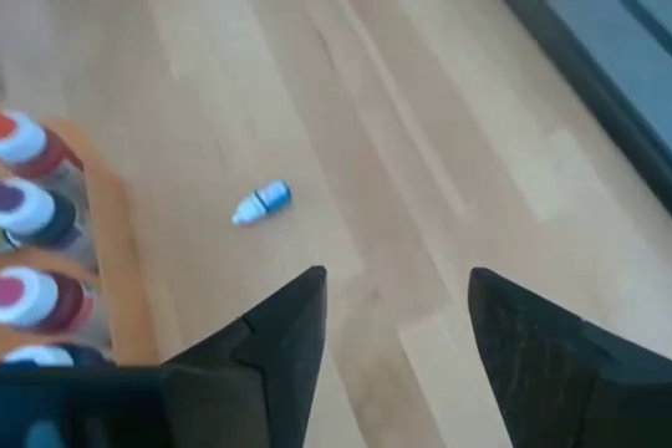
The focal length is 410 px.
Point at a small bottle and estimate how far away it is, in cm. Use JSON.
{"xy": [41, 219], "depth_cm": 22.2}
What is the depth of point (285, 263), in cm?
30.4
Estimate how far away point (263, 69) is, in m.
0.372
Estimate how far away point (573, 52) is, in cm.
36.2
